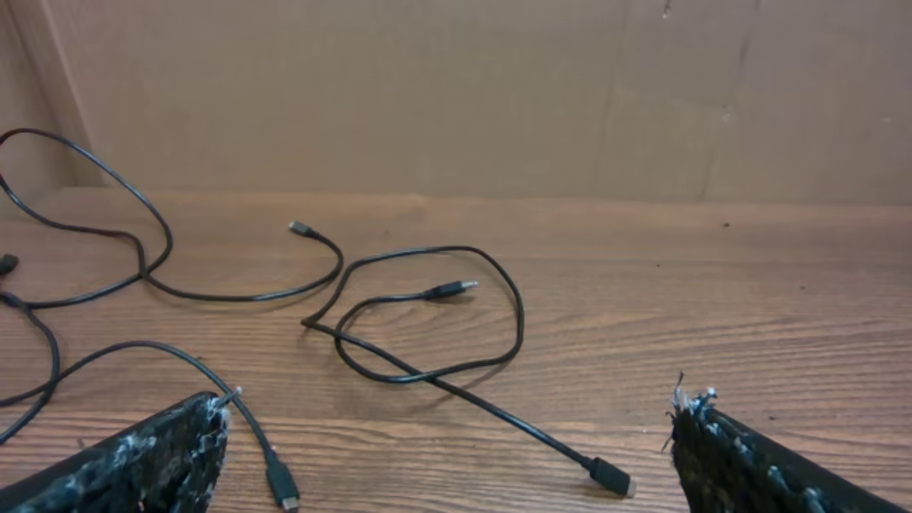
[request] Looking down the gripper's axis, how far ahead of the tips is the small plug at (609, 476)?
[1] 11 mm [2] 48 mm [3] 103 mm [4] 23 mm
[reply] [3]
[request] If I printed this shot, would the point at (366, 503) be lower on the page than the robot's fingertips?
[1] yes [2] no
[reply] [1]
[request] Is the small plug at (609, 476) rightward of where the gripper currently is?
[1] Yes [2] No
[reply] [1]
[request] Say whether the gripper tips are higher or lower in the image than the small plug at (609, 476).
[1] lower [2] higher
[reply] [2]
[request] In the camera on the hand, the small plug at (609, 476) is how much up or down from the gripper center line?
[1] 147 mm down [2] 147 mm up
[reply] [1]
